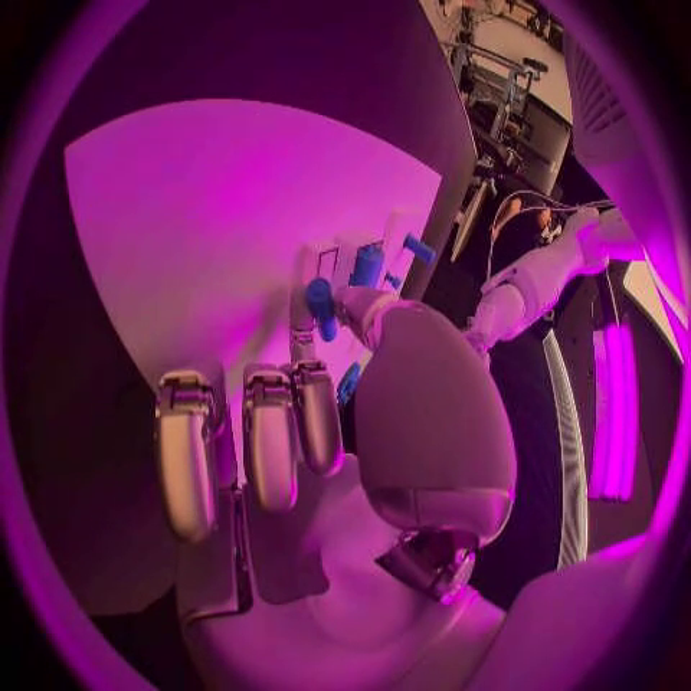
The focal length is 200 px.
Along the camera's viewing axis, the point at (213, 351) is 0.102m out.
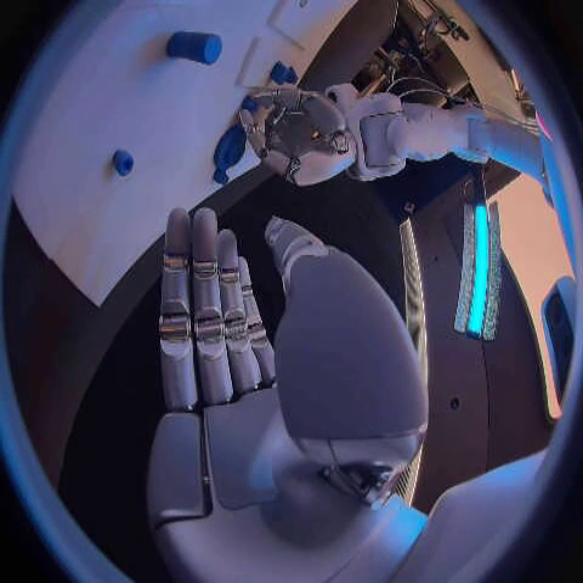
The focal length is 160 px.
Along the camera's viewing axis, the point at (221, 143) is 0.182m out.
